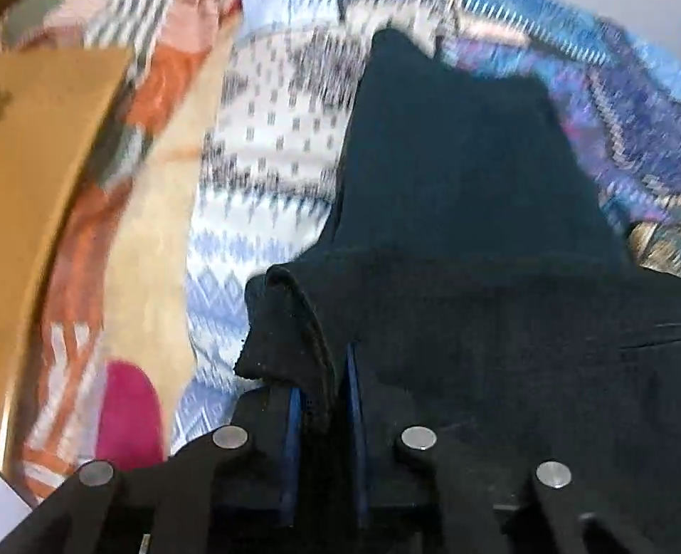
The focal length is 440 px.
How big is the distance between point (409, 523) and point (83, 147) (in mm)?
395

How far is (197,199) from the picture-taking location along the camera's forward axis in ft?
0.97

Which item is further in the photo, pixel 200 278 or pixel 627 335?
pixel 200 278

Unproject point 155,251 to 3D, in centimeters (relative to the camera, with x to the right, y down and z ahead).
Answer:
(-12.0, -1.5, 26.7)

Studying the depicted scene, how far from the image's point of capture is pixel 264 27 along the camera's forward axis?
15.26 inches

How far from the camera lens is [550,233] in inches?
11.17

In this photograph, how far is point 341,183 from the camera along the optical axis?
0.995 feet

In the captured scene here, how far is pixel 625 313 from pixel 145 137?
19.95 inches

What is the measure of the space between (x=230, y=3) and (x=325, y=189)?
16.56 inches

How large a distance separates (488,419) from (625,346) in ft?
0.31

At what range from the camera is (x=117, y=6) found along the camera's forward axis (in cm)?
50.6

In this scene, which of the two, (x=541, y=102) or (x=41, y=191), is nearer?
(x=41, y=191)

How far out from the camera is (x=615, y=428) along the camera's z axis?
0.18 meters

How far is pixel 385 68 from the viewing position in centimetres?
34.0

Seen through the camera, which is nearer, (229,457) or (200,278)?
(229,457)

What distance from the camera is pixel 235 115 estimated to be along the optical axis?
33.9 centimetres

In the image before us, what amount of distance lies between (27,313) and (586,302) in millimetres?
368

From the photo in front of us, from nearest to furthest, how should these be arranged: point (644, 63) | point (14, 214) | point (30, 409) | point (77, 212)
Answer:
1. point (30, 409)
2. point (14, 214)
3. point (77, 212)
4. point (644, 63)

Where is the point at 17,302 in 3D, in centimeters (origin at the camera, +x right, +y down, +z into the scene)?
(-23.6, 2.4, 25.8)

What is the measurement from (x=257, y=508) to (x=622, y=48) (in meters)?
0.68

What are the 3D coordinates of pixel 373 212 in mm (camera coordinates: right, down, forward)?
(22, -43, 290)

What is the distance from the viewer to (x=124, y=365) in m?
0.22

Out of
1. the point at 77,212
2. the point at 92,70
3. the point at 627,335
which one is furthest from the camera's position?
the point at 92,70
